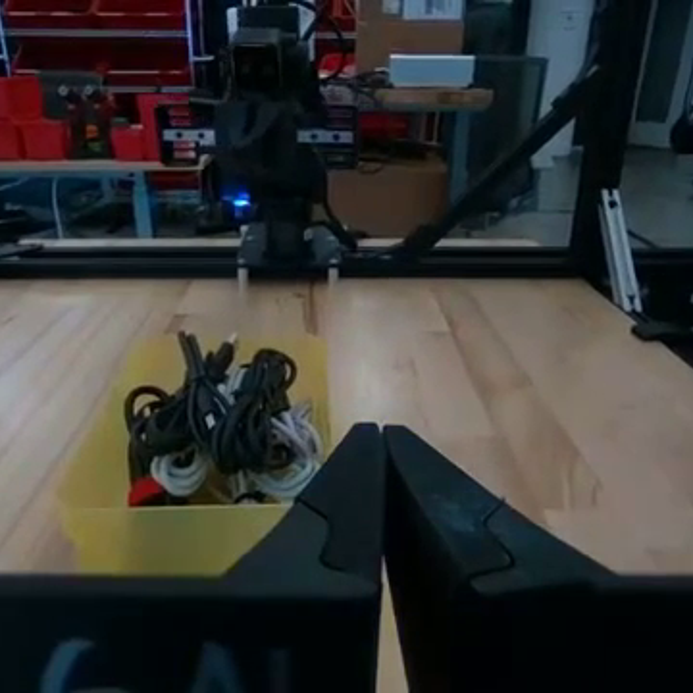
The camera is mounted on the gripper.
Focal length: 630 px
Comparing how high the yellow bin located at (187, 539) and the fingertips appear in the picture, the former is lower.
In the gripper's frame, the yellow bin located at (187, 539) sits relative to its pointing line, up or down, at 12 centimeters down.
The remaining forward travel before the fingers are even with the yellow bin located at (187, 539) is 14 centimeters.
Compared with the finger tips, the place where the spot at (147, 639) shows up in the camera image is lower.
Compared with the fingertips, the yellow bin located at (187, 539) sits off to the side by 8 centimeters to the left.
